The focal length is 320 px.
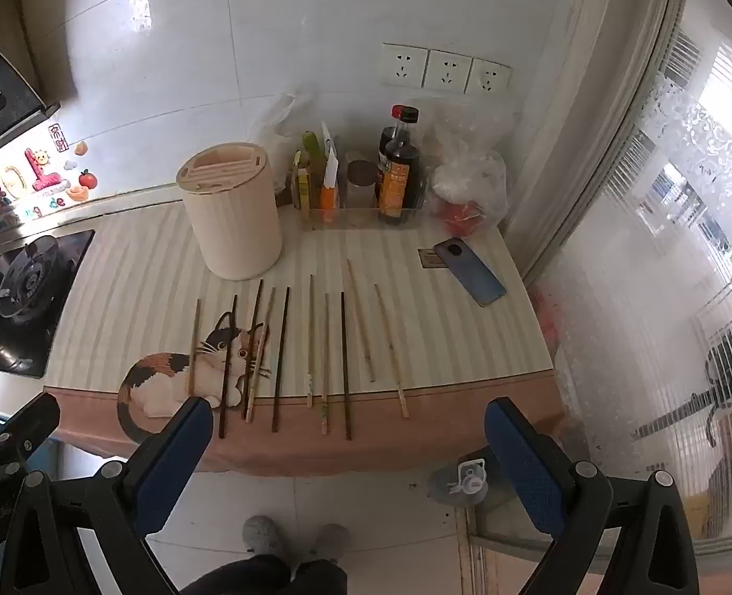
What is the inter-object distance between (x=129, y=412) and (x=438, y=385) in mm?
497

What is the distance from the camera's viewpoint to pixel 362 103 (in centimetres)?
55.2

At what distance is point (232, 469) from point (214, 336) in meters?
0.219

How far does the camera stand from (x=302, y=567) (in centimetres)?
68.5

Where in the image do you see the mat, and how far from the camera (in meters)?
(141, 286), 0.520 meters

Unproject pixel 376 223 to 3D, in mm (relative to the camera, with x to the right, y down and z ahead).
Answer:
(22, -148, 642)

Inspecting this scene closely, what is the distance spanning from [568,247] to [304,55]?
660mm

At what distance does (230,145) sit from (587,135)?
650 millimetres

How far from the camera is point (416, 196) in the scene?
1.983 ft

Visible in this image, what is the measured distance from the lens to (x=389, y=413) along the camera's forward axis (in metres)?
0.449

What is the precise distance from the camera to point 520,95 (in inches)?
20.97

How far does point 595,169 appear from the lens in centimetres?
46.1

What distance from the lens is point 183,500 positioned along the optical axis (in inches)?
35.68

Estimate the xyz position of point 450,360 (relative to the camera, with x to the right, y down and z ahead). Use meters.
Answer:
(0.136, 0.100, 0.505)

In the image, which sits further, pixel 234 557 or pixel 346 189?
pixel 234 557

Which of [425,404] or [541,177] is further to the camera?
[541,177]

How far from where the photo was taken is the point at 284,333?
1.643 feet
